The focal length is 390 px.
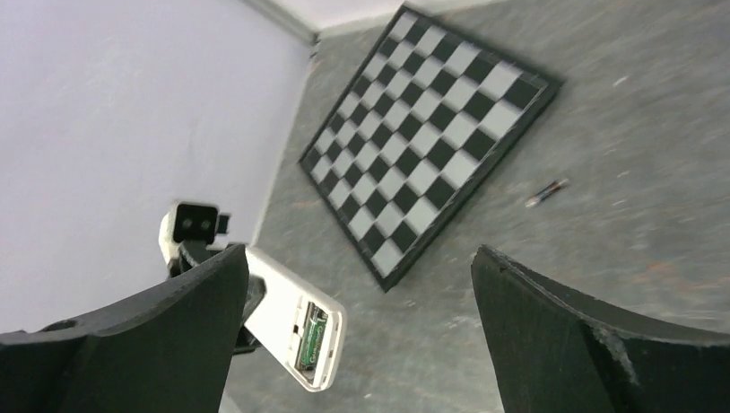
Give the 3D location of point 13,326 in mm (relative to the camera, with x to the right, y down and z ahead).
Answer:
(-545, 185, 593)

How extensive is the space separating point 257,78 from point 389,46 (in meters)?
0.318

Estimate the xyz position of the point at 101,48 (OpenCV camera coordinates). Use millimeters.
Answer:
(-415, -248, 606)

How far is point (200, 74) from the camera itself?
713mm

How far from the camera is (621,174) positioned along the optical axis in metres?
0.361

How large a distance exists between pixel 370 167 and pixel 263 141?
35.4 centimetres

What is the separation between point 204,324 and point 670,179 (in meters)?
0.390

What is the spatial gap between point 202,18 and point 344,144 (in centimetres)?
36.7

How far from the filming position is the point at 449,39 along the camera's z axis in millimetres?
522

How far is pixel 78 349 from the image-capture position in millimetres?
60

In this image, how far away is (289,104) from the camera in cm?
81.9

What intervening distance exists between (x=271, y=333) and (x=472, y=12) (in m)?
0.495

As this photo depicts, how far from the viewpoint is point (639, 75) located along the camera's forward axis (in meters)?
0.372

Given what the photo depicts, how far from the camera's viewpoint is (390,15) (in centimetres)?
65.5

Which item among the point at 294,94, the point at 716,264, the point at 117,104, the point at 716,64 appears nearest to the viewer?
the point at 716,264

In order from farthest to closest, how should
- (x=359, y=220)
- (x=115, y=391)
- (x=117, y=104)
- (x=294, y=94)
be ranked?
(x=294, y=94) → (x=117, y=104) → (x=359, y=220) → (x=115, y=391)

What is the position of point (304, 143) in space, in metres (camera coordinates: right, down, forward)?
(-0.114, -0.119, 0.729)

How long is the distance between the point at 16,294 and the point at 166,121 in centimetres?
35.4

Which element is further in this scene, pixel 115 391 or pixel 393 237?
pixel 393 237

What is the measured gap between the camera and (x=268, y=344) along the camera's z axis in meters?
0.262

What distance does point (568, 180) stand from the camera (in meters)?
0.393

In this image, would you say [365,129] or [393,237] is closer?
[393,237]

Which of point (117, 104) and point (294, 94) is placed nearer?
point (117, 104)
